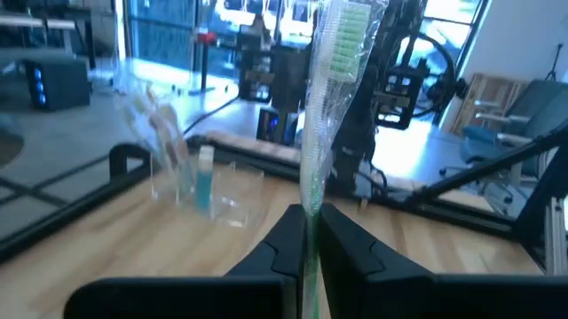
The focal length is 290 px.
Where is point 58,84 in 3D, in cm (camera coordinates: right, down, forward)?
(-225.3, -76.9, 281.1)

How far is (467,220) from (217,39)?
13.172ft

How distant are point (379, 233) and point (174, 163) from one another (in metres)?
0.368

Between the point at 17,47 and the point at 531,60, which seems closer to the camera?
the point at 17,47

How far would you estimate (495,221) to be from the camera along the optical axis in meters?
0.586

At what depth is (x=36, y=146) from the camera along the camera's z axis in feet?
7.284

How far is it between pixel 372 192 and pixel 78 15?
411.0 centimetres

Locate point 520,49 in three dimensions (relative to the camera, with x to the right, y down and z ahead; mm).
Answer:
(2951, -1424, 3575)

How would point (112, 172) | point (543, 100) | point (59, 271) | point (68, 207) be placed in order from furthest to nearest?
1. point (543, 100)
2. point (112, 172)
3. point (68, 207)
4. point (59, 271)

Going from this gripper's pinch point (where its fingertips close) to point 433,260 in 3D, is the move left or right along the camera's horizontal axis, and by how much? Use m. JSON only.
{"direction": "right", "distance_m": 0.230}

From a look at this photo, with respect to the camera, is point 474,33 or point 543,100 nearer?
point 543,100

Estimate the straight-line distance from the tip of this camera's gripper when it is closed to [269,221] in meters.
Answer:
0.389

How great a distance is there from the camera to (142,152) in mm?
558

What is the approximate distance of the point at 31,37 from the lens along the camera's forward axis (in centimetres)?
302.7

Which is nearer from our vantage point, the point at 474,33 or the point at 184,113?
the point at 184,113

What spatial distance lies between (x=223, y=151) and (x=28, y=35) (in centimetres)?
369.5

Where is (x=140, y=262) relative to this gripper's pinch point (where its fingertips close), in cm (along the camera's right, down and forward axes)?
(-19.5, 10.9, 25.5)

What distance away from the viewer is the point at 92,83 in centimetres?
363.0

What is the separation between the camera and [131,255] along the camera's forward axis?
372mm

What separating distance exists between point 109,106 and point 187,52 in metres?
1.670

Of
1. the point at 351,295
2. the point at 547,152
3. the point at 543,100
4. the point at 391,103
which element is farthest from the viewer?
the point at 543,100

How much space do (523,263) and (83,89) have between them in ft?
12.410

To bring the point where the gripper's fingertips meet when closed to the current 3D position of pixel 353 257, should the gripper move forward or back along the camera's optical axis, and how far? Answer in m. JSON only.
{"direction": "back", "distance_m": 0.044}

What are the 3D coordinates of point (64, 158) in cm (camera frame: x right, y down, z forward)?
(-165.4, -3.0, 212.3)

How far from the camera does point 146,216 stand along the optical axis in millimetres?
446

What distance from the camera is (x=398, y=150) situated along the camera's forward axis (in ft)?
11.530

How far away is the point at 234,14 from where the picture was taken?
3.942 metres
